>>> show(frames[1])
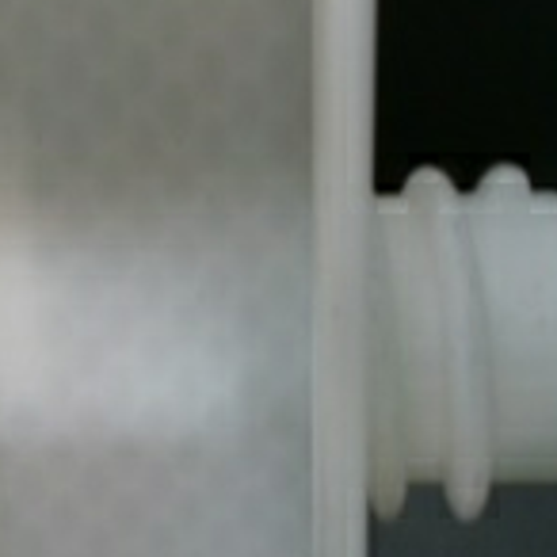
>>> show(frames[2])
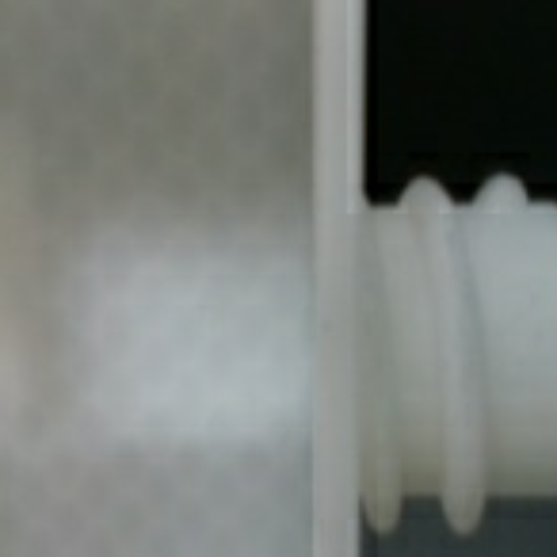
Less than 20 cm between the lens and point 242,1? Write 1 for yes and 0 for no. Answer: 1
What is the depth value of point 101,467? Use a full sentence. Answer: Along the camera's viewing axis, point 101,467 is 10.7 cm out.
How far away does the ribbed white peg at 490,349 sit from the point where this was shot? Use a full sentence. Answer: The estimated depth of the ribbed white peg at 490,349 from the camera is 6.7 cm.
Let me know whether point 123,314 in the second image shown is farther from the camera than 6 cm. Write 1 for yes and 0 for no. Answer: 1
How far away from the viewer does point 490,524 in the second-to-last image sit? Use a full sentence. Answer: Measured from the camera, point 490,524 in the second-to-last image is 10.8 cm away.
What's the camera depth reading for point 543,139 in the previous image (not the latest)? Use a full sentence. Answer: The z-distance from the camera to point 543,139 in the previous image (not the latest) is 9.8 cm.
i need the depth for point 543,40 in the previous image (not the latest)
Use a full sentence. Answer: The distance between the lens and point 543,40 in the previous image (not the latest) is 9.6 cm.
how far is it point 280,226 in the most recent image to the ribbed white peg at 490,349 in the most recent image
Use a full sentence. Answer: The distance separating point 280,226 in the most recent image and the ribbed white peg at 490,349 in the most recent image is roughly 4.2 cm.
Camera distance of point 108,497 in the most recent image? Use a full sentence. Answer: In camera coordinates, point 108,497 in the most recent image has a depth of 10.8 cm.
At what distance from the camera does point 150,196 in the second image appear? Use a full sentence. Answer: The range from the camera to point 150,196 in the second image is 10.0 cm.
